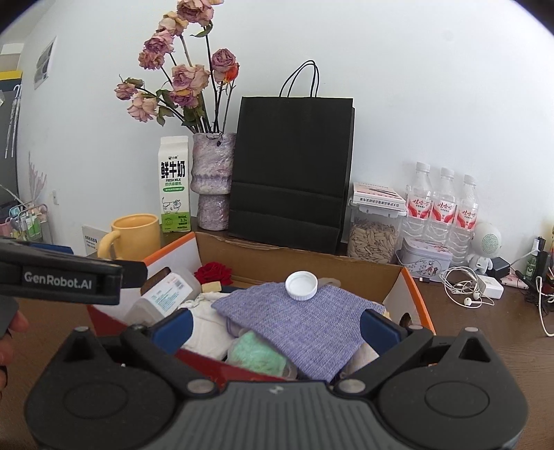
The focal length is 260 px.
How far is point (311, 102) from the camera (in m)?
0.450
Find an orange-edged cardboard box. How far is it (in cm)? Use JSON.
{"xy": [416, 294], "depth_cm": 26.1}
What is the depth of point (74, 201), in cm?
103.0
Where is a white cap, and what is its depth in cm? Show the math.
Location: (301, 285)
Endpoints: (285, 285), (318, 285)
Apparent span = 318 − 285 = 33 px
Actual span ≈ 3.1 cm
Depth = focal length × actual span / apparent span = 260 × 3.1 / 33 = 24.4 cm
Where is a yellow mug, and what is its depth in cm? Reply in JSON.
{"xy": [133, 237], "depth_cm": 39.3}
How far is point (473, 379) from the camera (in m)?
0.047
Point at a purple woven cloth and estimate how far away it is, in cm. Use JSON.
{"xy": [305, 322], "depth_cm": 20.8}
